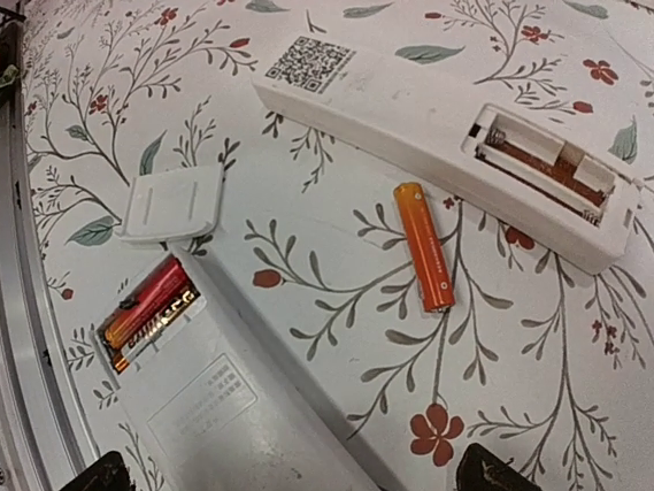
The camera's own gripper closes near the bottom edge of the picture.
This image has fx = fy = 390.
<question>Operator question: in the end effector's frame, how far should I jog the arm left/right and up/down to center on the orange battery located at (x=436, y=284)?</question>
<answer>right: 4.3 cm; up: 3.6 cm</answer>
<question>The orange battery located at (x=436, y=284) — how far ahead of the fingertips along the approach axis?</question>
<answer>approximately 3.8 cm</answer>
